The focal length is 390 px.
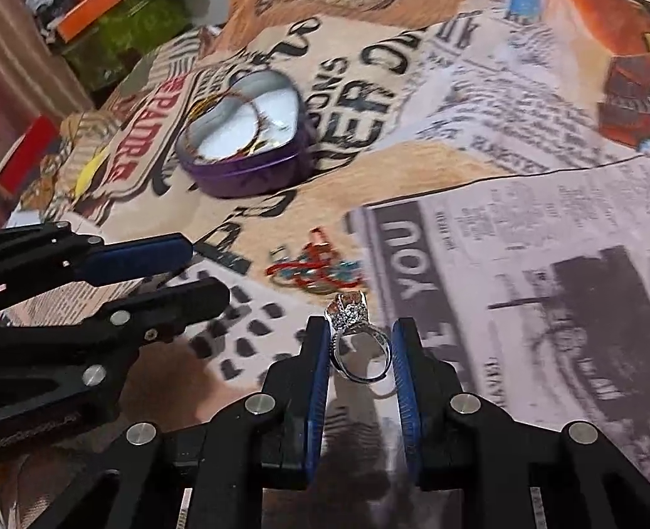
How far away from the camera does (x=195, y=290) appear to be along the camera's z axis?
147mm

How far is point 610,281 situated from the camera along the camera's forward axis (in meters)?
0.155

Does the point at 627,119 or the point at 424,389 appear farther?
the point at 627,119

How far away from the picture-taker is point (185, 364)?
6.14 inches

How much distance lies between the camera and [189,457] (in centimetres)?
6.9

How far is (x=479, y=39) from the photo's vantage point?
291 millimetres

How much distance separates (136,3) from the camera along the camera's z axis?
1.185 m

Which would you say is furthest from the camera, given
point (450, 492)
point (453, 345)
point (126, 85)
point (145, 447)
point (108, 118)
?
point (126, 85)

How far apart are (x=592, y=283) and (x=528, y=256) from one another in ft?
0.121

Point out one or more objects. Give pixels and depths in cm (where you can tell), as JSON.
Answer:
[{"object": "silver stone ring", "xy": [358, 337]}, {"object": "purple heart-shaped tin", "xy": [245, 152], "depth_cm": 24.9}]

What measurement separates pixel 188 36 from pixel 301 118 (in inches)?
36.33

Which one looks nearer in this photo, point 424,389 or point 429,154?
point 424,389

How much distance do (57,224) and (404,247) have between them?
6.82 inches

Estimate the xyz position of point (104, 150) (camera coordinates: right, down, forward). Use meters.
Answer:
(-0.246, -0.119, 0.366)

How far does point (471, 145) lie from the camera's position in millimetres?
197

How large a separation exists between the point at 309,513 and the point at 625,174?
249 mm

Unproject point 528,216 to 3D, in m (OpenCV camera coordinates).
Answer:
(0.105, -0.024, 0.179)

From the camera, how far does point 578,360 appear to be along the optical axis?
5.32 inches
